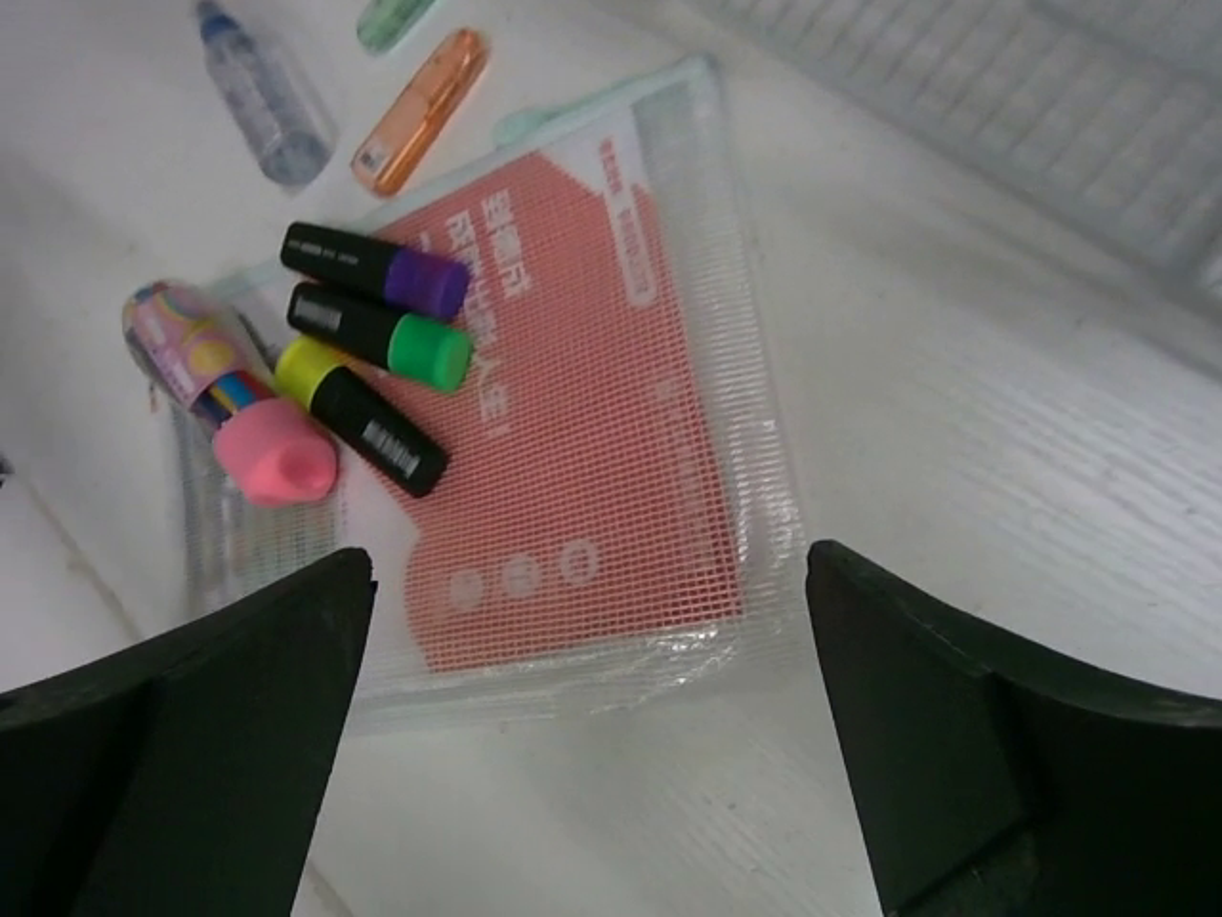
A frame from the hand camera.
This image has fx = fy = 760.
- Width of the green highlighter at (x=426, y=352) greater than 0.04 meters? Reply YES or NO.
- NO.
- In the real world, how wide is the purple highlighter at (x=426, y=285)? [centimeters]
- About 2.5 centimeters.
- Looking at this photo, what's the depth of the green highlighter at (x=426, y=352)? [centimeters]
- About 31.3 centimeters.
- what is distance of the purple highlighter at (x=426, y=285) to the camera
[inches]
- About 12.5 inches.
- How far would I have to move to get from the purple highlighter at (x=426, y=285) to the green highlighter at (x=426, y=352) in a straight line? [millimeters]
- About 29 millimeters.
